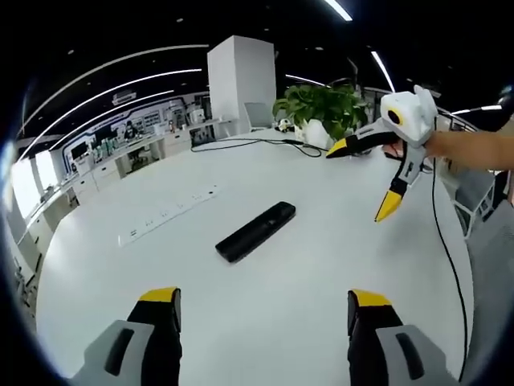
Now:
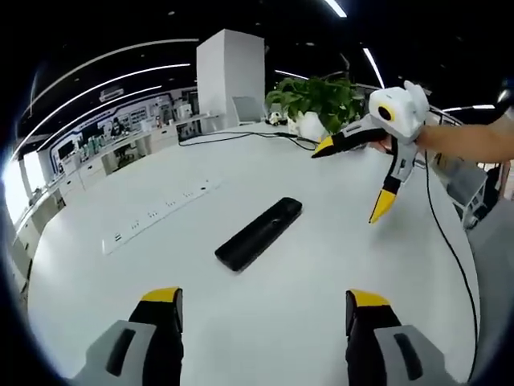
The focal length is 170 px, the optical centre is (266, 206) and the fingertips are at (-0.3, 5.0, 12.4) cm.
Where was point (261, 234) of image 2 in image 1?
[258, 232]
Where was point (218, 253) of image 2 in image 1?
[218, 247]
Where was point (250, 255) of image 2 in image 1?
[246, 249]
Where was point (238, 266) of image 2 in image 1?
[234, 258]
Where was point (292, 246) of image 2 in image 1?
[291, 246]
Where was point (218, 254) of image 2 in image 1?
[218, 248]
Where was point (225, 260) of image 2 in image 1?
[223, 252]
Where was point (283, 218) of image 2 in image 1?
[278, 219]
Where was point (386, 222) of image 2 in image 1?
[391, 224]
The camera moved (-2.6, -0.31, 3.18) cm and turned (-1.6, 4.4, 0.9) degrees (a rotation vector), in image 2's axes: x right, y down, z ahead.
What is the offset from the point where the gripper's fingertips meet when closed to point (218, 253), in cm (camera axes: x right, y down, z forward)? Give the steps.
In image 1: (218, 247)
Lens distortion: too large to triangulate
Depth by eye ≈ 19.2 cm
Right of the camera ≈ -5.7 cm
Down from the camera ≈ 5.6 cm
From the fingertips = (right, down, depth) - fingertips = (-5.7, 5.6, 19.2) - (-0.3, 5.0, 12.4) = (-5.4, 0.6, 6.8) cm
Between the fingers? no
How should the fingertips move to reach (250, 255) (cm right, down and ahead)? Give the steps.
In image 1: (246, 249)
Lens distortion: small
Corrected for the turn = (246, 249) rotated by (1.6, -4.4, -0.9) degrees = (233, 245)
Parallax in x = 233 - 250 = -17 px
Pixels from centre = 233 - 266 = -33 px
Depth = (focal length · move right - pixels from centre · move ahead) / parallax = (170 · (-2.6) - (-33) · 3.18) / (-17) = (-442 - (-104.94)) / (-17) = -337.06 / (-17) = 19.8 cm
Right of the camera ≈ -1.9 cm
Down from the camera ≈ 5.9 cm
From the fingertips = (right, down, depth) - fingertips = (-1.9, 5.9, 19.8) - (-0.3, 5.0, 12.4) = (-1.6, 0.9, 7.4) cm
Between the fingers? no
